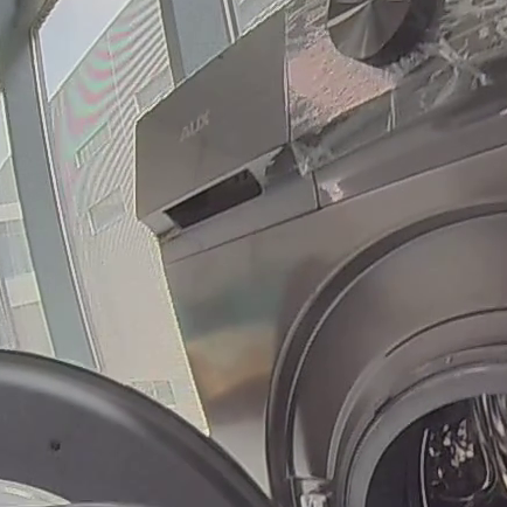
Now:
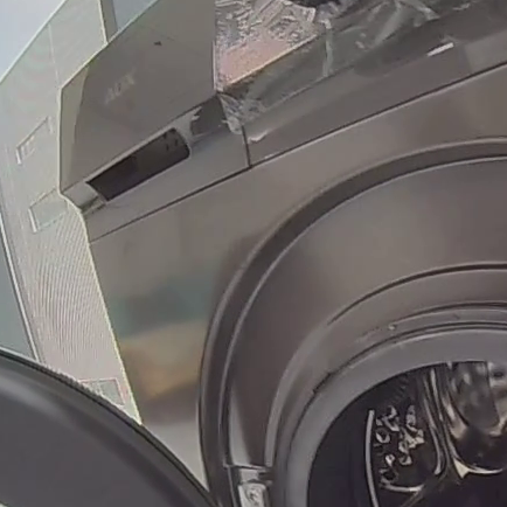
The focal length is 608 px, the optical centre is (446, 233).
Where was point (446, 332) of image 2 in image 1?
[498, 365]
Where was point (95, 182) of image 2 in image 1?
[171, 212]
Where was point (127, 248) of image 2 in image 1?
[200, 273]
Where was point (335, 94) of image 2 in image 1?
[399, 147]
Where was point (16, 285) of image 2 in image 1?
[76, 284]
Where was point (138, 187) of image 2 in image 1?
[212, 219]
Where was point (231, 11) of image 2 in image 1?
[301, 61]
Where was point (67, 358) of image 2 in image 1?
[127, 355]
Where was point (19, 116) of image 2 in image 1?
[79, 120]
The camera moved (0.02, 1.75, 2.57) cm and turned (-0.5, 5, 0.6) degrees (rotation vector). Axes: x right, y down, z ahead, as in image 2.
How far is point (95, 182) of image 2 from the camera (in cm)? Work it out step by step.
Match in image 1: (171, 212)
Lens distortion: too large to triangulate
Estimated depth ~ 38.2 cm
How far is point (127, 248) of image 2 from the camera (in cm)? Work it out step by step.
Match in image 1: (200, 273)
Lens distortion: too large to triangulate
Estimated depth ~ 38.3 cm
